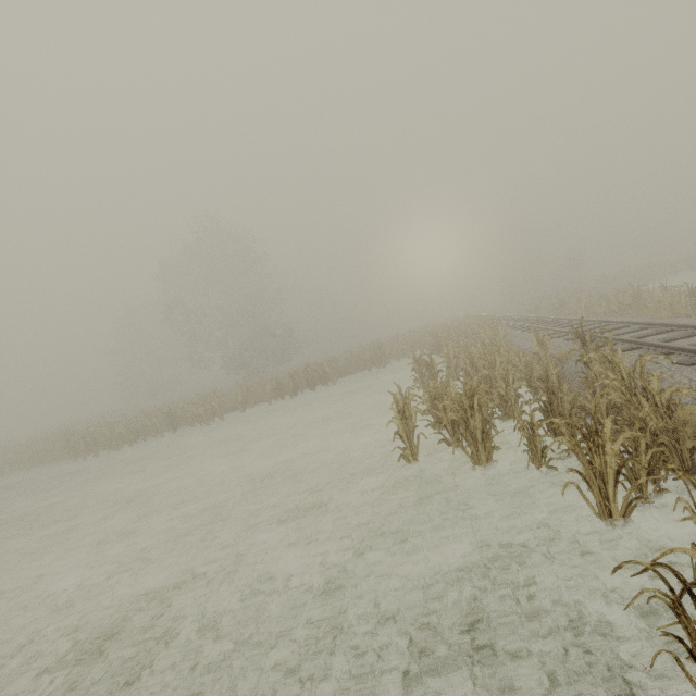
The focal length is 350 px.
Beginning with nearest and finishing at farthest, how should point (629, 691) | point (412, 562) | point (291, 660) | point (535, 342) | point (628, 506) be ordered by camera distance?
point (629, 691)
point (291, 660)
point (628, 506)
point (412, 562)
point (535, 342)

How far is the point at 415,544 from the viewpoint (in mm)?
5621

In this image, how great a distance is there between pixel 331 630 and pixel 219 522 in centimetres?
477

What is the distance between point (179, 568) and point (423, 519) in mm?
4810

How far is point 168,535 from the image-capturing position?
8.29 meters

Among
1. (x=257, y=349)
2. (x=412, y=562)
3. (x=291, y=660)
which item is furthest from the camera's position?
(x=257, y=349)

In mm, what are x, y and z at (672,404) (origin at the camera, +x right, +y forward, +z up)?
(4708, 5047, -812)

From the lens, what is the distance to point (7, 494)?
17.9m

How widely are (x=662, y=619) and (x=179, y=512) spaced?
9.90 meters

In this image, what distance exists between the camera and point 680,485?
498 cm

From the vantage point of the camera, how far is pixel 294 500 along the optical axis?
830cm

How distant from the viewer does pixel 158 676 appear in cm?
443

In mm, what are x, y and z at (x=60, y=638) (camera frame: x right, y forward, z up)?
(-4685, 5668, -4738)

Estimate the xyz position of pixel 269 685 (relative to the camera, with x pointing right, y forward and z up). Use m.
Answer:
(-0.89, 3.92, -3.81)

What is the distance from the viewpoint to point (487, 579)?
457 cm

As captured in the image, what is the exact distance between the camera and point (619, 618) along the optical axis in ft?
11.9

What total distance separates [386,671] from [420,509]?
9.87 feet

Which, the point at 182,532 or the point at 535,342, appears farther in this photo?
the point at 535,342

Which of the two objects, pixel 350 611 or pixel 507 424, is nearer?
pixel 350 611

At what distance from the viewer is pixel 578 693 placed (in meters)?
3.09

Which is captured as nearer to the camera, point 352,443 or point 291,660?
point 291,660
